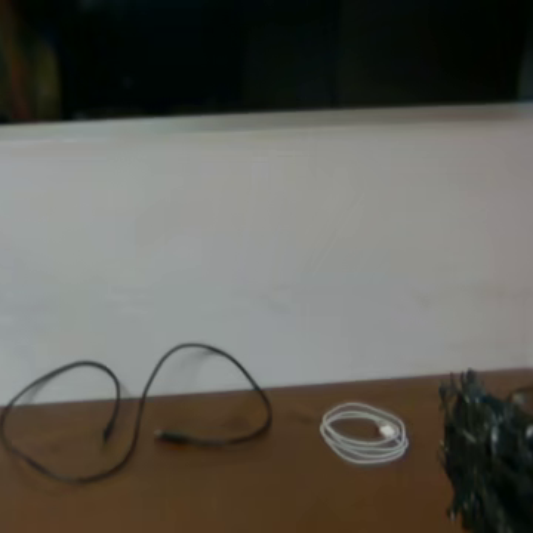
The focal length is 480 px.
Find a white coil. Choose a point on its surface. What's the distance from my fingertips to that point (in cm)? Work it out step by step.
Where the fingertips would meet: at (196, 440), depth ≈ 9.5 cm
White coil: at (381, 450), depth ≈ 53.6 cm
Forward = object depth − fingertip depth = 53.6 − 9.5 = 44.1 cm
Right of the fingertips ≈ 20.7 cm
Down from the fingertips ≈ 17.4 cm
Total distance = √(forward² + right² + down²) = √(44.1² + 20.7² + 17.4²) = 51.7 cm
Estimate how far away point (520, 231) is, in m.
0.66
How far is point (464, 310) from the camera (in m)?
0.68
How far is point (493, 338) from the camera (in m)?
0.69
